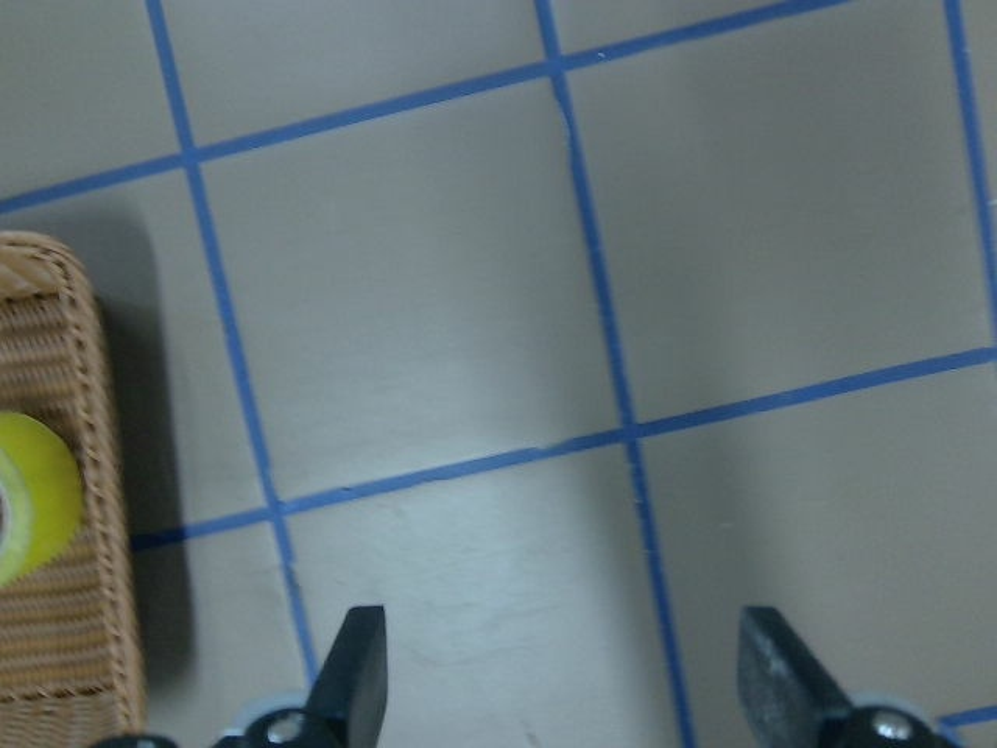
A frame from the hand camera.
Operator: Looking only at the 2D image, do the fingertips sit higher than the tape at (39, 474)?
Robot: No
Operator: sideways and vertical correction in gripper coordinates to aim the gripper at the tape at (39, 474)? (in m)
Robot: Left by 0.296 metres, down by 0.033 metres
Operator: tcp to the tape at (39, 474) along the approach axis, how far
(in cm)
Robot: 27.4 centimetres
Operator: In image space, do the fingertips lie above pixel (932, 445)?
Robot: No
